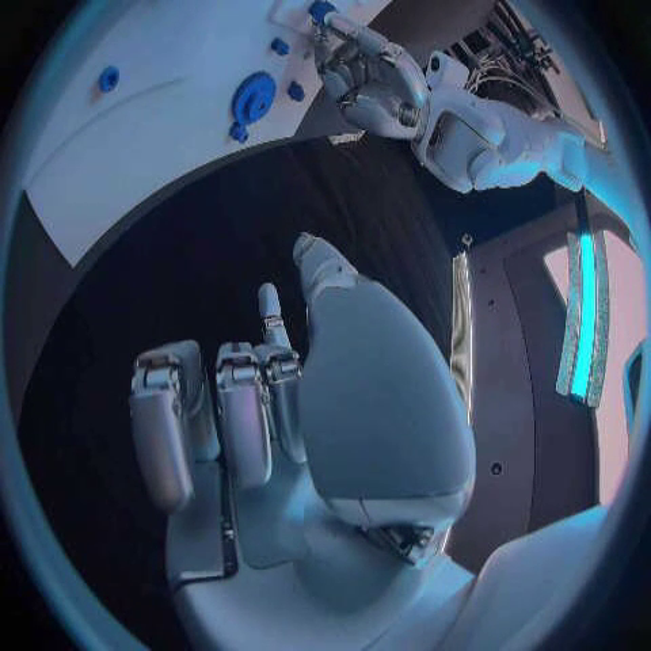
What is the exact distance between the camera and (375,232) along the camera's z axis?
1.068 m

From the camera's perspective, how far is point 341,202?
35.53 inches

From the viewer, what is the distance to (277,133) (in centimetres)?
25.3
